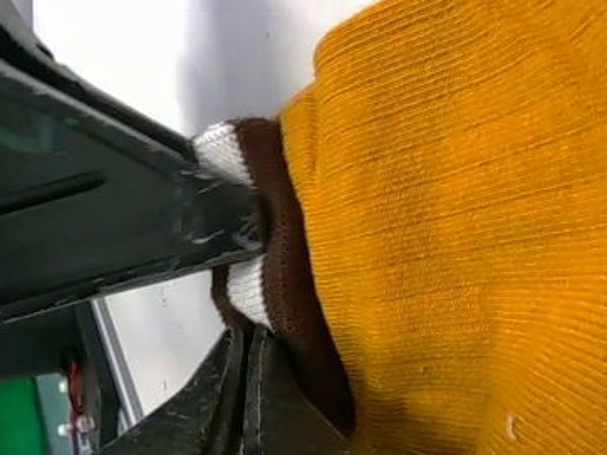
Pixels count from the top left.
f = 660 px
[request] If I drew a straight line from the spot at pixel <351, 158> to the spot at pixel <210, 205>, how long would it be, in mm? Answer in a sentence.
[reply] The segment joining the spot at pixel <351, 158> and the spot at pixel <210, 205> has a length of 33 mm.
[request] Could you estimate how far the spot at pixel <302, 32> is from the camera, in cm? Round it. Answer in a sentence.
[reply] The spot at pixel <302, 32> has a depth from the camera of 15 cm.
